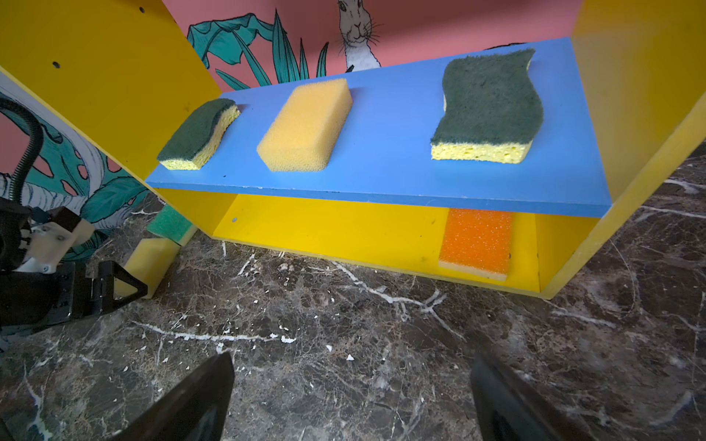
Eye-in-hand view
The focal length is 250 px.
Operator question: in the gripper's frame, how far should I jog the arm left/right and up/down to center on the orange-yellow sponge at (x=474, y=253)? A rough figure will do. Right 14 cm, down 6 cm.
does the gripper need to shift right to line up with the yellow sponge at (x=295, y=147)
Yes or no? No.
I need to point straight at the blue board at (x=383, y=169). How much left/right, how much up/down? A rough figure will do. Right 3 cm, up 3 cm.
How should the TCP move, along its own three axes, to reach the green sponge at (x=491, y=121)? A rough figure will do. Right 11 cm, up 7 cm, forward 13 cm.
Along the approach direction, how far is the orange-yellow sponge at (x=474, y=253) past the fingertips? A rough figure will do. 17 cm.
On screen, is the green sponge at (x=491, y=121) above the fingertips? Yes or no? Yes.
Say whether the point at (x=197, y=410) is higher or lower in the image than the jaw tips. Lower.
